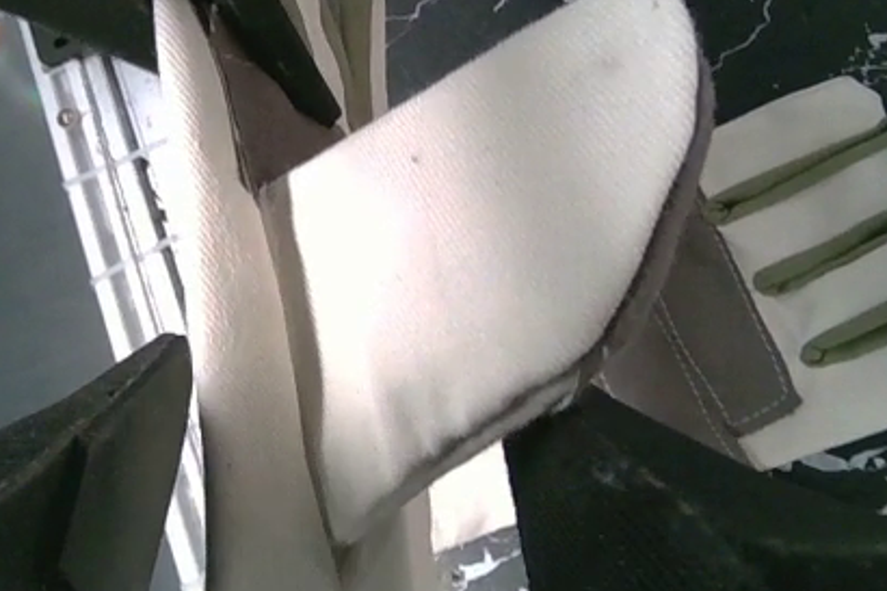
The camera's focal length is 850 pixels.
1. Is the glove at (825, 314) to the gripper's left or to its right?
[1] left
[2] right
[2]
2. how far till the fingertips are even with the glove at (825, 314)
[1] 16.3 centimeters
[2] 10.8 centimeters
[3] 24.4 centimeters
[2]
